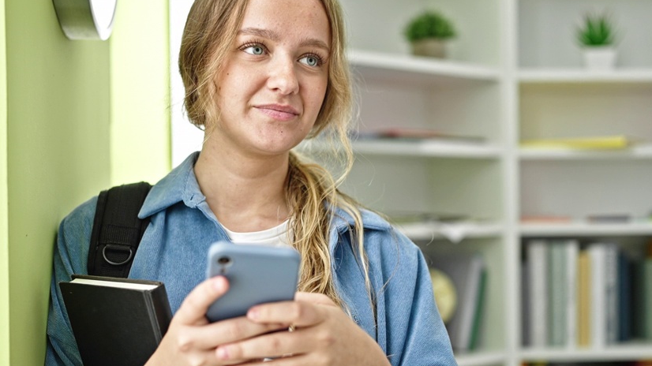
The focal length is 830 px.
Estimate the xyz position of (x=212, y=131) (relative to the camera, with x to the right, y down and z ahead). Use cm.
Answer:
(-15, -7, 113)

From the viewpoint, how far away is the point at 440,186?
2.97 meters

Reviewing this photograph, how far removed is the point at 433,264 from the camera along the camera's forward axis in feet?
9.26

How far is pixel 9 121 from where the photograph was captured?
861mm

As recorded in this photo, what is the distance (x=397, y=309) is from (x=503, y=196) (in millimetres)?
1674

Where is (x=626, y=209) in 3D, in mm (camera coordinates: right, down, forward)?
(1103, 98, 3091)

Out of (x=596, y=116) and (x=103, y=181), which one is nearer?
(x=103, y=181)

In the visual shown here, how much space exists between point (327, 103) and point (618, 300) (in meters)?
1.97

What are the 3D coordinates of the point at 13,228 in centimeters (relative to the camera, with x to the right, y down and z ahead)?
(-33, 5, 87)

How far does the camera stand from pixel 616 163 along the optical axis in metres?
3.10

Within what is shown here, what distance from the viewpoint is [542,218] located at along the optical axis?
2.83 meters

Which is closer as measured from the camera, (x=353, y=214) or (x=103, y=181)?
(x=353, y=214)

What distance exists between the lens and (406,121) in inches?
116

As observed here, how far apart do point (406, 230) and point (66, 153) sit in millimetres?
1454

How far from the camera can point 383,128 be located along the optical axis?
2.89m

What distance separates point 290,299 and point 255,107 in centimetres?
37

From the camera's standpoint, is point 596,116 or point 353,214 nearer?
point 353,214

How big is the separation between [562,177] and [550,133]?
0.17 metres

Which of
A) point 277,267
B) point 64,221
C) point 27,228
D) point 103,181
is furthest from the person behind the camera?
point 103,181

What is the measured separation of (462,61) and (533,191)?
0.54m

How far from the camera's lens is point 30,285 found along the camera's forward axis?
94 cm

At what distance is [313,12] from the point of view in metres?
1.08

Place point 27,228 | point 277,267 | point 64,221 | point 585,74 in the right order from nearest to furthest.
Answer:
point 277,267 < point 27,228 < point 64,221 < point 585,74
